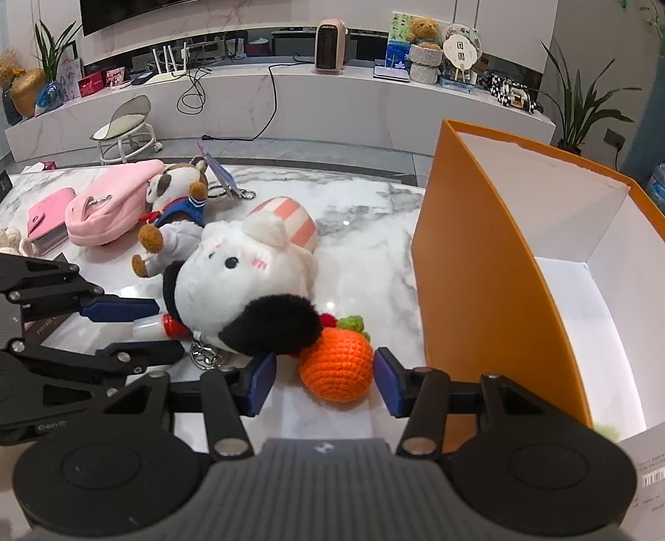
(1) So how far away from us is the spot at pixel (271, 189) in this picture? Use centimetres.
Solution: 32.8 centimetres.
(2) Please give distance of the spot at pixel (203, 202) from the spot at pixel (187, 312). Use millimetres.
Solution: 108 millimetres.
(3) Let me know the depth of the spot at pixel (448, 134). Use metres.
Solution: 0.184 metres.
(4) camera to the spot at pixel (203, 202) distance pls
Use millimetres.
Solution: 232 millimetres.
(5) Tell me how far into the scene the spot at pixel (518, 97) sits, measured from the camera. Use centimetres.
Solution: 107.1 centimetres.
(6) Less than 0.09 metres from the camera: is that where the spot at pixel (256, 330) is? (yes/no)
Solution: No.
